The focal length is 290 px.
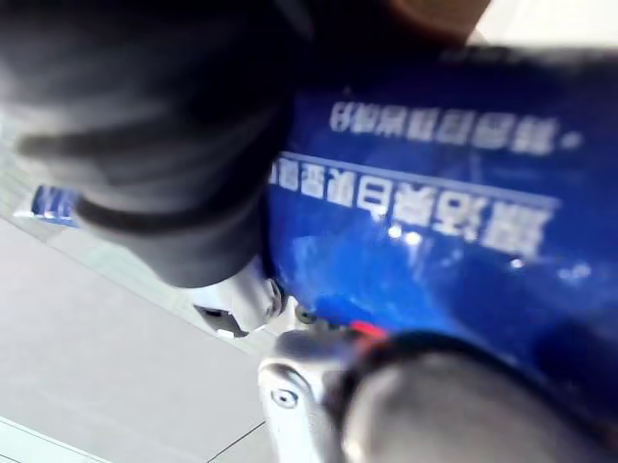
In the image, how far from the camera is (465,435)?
38 millimetres

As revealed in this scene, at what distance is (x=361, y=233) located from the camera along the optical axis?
62mm

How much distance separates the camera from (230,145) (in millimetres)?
59

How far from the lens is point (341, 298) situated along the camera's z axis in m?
0.073

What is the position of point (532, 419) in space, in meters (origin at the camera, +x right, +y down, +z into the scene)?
(0.030, 0.023, 0.037)

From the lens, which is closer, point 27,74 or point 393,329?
point 27,74

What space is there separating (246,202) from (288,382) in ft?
0.138

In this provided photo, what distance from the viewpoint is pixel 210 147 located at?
0.187 feet

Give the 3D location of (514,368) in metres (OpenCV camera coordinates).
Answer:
(0.035, 0.021, 0.047)

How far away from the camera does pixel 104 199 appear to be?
0.205 feet

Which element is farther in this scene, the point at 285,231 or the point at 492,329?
the point at 285,231

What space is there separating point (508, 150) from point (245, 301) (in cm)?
7.7

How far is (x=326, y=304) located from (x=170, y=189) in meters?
0.047

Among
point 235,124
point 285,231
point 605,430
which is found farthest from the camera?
point 285,231

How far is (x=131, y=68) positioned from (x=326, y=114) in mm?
36

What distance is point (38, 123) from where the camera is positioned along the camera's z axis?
50mm

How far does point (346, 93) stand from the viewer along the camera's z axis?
2.55 inches

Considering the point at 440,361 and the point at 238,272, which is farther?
the point at 238,272

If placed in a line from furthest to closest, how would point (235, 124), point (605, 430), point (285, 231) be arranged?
point (285, 231) → point (235, 124) → point (605, 430)

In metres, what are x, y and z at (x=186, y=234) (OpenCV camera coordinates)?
(-0.027, -0.002, 0.069)

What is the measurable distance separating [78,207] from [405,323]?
78mm

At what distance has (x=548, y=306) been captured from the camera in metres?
0.052
